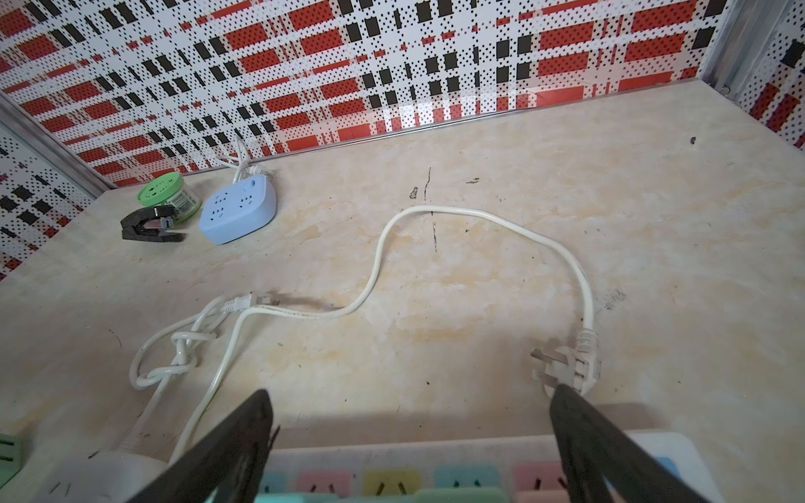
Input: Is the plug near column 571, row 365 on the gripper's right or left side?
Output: Right
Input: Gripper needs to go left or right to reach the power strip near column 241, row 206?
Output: Left
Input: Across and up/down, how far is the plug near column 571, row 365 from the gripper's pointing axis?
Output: 10.5 cm right / 5.6 cm down
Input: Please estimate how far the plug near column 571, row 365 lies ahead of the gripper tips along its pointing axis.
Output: Roughly 6.4 cm
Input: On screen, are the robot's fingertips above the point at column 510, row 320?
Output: No
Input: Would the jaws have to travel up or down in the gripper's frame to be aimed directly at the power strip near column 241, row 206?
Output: Down
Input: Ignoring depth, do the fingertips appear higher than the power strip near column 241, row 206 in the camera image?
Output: No
